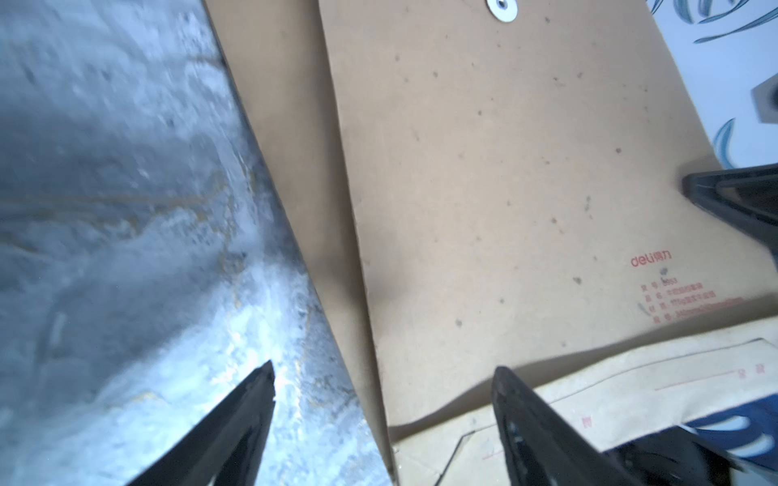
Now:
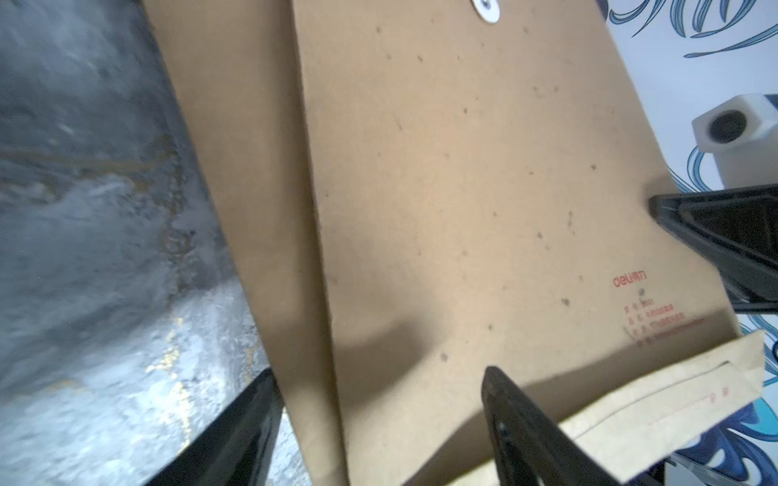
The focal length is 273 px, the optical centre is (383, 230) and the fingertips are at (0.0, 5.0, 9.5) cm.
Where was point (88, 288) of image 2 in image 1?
[163, 309]
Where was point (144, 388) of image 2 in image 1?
[210, 399]
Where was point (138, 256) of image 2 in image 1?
[201, 278]
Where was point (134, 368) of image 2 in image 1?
[201, 381]
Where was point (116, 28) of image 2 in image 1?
[179, 85]
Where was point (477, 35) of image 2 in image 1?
[492, 38]
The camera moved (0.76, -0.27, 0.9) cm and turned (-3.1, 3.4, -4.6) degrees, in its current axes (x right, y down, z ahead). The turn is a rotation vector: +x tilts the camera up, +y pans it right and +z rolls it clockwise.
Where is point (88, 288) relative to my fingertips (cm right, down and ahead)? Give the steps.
Same point in image 1: (163, 309)
Lens distortion: small
Corrected for the turn = (163, 309) rotated by (3.1, -3.4, 4.6) degrees = (133, 278)
Parallax in x = 133 - 88 = 45 px
Pixels from centre = 133 - 383 = -250 px
Depth = (focal length * move right - pixels from centre * move ahead) / parallax = (273 * 0.76 - (-250) * 0.9) / 45 = (207.48 - (-225)) / 45 = 432.48 / 45 = 9.6 cm
Right of the camera = (x - centre x) * depth / focal length = (88 - 383) * 9.6 / 273 = -10.4 cm
Down from the camera = (y - centre y) * depth / focal length = (288 - 230) * 9.6 / 273 = 2.0 cm
Offset = (right, down, depth) - fingertips = (-10.4, 2.0, 9.6) - (0.0, 5.0, 9.5) = (-10.4, -3.0, 0.1) cm
Between the fingers? no
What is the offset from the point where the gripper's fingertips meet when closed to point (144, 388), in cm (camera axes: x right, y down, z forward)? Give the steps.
Same point in image 1: (210, 399)
Lens distortion: small
Corrected for the turn = (210, 399) rotated by (3.1, -3.4, 4.6) degrees = (179, 371)
Parallax in x = 179 - 144 = 35 px
Pixels from centre = 179 - 383 = -204 px
Depth = (focal length * move right - pixels from centre * move ahead) / parallax = (273 * 0.76 - (-204) * 0.9) / 35 = (207.48 - (-183.6)) / 35 = 391.08 / 35 = 11.2 cm
Right of the camera ≈ -9.8 cm
Down from the camera ≈ 6.1 cm
Offset = (right, down, depth) - fingertips = (-9.8, 6.1, 11.2) - (0.0, 5.0, 9.5) = (-9.8, 1.1, 1.7) cm
Between the fingers? no
